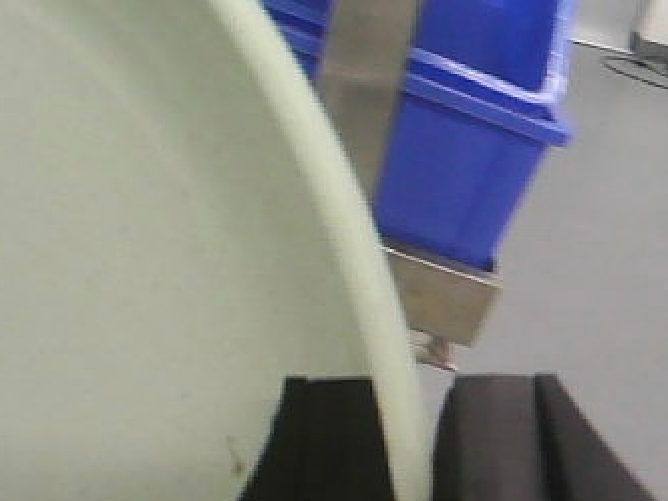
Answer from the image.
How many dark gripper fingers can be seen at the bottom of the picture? Two gripper fingers
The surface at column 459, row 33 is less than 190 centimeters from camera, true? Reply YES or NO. YES.
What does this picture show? A large pale green plate-like object fills the left side near two dark gripper fingers, with a blue plastic bin on a metal frame and a grey floor behind it.
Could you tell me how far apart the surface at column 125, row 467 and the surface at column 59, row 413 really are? 1.3 centimeters
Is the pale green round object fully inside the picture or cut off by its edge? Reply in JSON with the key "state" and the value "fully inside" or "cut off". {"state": "cut off"}
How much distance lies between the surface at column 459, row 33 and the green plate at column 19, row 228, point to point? I get 92.8 centimeters.
